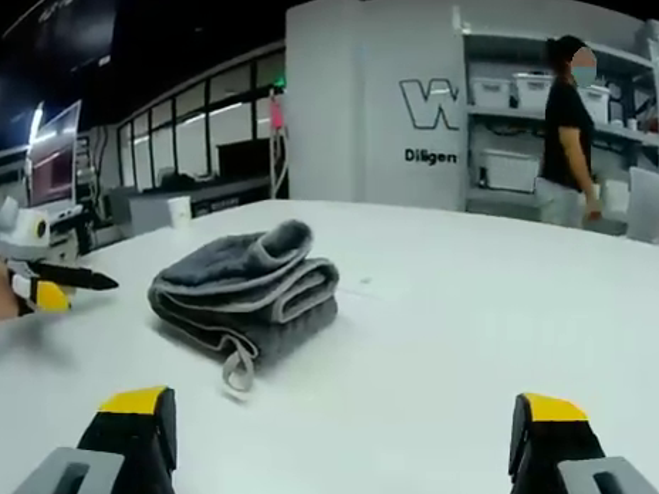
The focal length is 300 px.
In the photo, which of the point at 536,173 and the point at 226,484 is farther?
the point at 536,173

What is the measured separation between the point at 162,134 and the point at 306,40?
3748 millimetres

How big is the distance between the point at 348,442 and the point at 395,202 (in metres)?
2.615

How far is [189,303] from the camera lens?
253 millimetres

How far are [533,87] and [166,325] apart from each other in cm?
207.0

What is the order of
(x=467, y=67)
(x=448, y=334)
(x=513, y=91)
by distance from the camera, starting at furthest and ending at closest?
(x=467, y=67), (x=513, y=91), (x=448, y=334)

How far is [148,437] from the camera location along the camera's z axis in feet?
0.216

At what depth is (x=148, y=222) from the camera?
7.802 feet

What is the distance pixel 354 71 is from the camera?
7.704 feet

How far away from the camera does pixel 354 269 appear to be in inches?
18.15

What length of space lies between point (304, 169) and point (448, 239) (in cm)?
235.8

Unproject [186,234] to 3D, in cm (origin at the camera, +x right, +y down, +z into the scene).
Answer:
(-38.1, -3.5, 74.0)

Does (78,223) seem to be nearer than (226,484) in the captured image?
No

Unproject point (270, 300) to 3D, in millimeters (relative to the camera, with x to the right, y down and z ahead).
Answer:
(-46, 42, 231)

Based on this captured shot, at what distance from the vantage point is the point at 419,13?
6.577ft

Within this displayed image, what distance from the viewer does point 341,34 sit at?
224.3 centimetres

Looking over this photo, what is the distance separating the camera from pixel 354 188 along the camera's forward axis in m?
2.659

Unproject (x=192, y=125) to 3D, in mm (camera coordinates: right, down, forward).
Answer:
(-2256, -2018, 4303)

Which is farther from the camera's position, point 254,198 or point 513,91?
point 254,198

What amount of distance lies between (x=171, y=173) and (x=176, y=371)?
119.49 inches

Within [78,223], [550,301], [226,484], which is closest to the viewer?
[226,484]

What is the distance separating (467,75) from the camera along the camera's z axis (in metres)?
1.980

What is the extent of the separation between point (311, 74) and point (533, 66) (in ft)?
6.455
